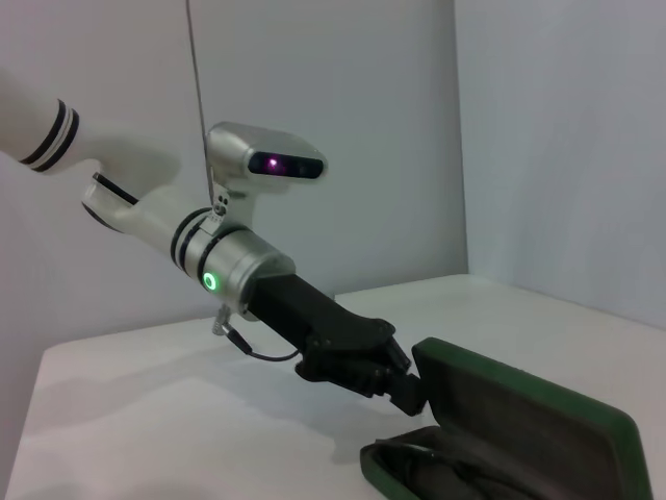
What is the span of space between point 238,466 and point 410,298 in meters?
0.47

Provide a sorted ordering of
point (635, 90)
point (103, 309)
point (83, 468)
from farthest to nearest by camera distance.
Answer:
point (103, 309)
point (635, 90)
point (83, 468)

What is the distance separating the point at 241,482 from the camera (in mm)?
438

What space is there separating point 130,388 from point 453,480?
35.9 cm

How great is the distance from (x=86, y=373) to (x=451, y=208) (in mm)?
587

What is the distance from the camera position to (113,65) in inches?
30.25

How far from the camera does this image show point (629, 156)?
0.67 m

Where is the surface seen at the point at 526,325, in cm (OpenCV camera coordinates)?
(21.4, 8.5, 72.9)

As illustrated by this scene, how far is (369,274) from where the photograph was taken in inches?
38.01

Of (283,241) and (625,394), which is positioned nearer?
(625,394)

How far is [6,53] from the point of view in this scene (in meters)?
0.72

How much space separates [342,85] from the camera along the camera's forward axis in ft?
2.93

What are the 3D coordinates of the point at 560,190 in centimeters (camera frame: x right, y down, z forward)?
(26.9, -7.5, 77.5)

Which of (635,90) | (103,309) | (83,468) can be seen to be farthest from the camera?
(103,309)

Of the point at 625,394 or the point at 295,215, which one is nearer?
the point at 625,394

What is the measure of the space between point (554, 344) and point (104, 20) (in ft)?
2.08

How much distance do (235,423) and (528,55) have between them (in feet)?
1.86

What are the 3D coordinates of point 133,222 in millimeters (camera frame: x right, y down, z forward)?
(-162, -23, 499)

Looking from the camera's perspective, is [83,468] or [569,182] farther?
[569,182]

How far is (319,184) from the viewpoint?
0.91 metres

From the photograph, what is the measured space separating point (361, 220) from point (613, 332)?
390 millimetres

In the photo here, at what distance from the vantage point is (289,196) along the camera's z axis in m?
0.89

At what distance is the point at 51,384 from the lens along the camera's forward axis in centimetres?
64.8
